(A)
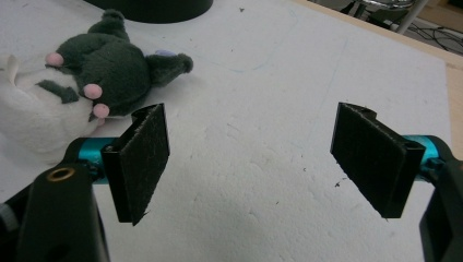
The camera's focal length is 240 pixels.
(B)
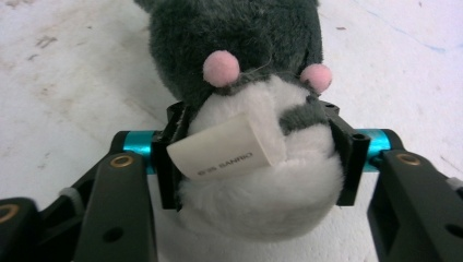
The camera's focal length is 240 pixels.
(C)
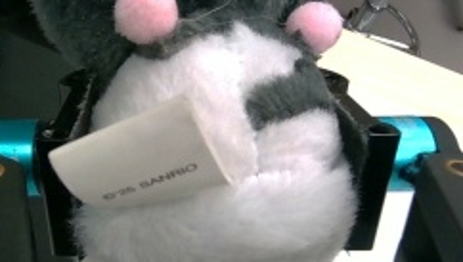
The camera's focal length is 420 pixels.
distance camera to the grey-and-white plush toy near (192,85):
7.0 centimeters.
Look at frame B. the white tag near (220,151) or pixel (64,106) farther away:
Pixel (64,106).
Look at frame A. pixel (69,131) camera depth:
14.5 centimeters.
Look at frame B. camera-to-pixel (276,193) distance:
6.8 centimeters.
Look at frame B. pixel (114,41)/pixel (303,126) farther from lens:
Pixel (114,41).
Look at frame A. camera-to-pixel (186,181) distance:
16.3 centimeters.
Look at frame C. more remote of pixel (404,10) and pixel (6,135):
Pixel (404,10).
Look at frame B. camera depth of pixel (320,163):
7.3 centimeters.
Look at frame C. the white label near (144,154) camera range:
6.6 centimeters.
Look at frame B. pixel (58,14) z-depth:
11.8 centimeters.
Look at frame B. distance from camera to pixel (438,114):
13.2 centimeters.
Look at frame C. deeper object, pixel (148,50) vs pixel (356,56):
Pixel (356,56).
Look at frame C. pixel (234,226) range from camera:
6.9 centimeters.
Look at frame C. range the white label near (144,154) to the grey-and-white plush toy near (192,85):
1.4 centimeters.
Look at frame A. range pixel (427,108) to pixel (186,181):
25.1 centimeters.
